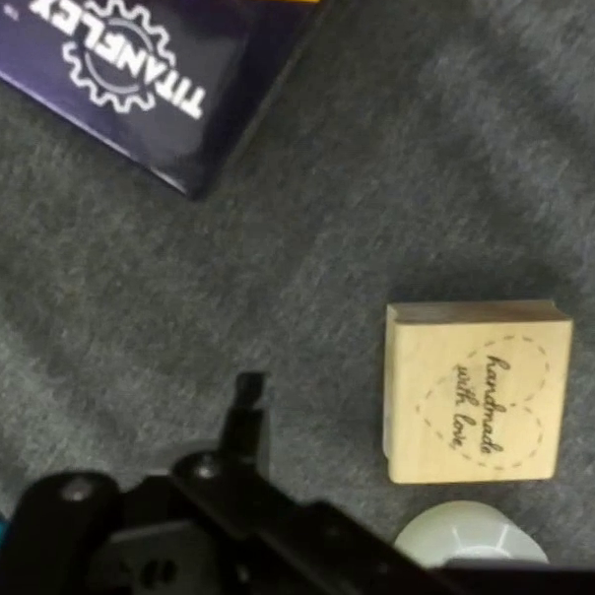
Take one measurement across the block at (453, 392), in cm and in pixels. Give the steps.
Physical span ≈ 5.1 cm
Endpoints: (383, 392), (566, 392)
Apparent span = 566 - 383 = 183 px
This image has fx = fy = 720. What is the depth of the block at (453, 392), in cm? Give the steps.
Distance from the camera = focal length · physical span / apparent span = 720 · 5.1 / 183 = 20.1 cm
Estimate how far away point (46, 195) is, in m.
0.20
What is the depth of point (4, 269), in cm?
20.7
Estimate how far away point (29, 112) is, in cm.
19.3
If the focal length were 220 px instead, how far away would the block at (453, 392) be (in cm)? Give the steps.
Distance from the camera = focal length · physical span / apparent span = 220 · 5.1 / 183 = 6.1 cm
